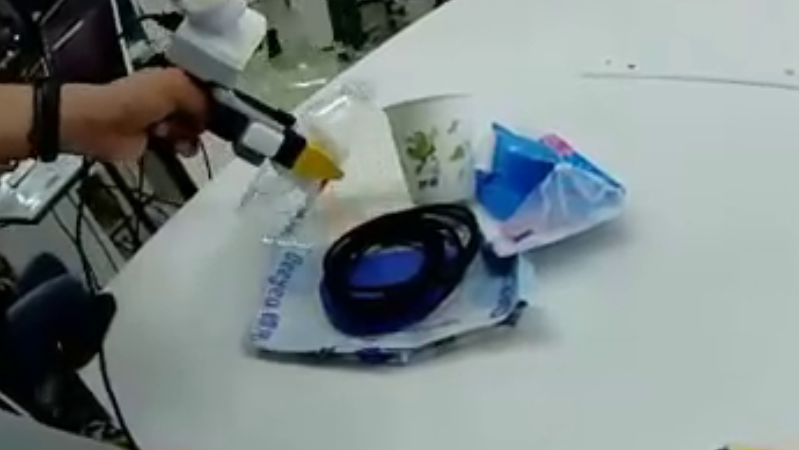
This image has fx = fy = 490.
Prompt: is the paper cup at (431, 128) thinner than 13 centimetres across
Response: yes

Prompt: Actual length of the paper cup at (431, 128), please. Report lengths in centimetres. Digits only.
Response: 7.7

